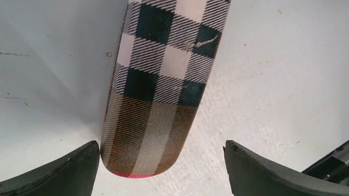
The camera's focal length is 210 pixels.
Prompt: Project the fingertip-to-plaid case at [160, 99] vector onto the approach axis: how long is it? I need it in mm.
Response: 11 mm.

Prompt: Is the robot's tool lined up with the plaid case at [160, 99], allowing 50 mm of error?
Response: Yes.

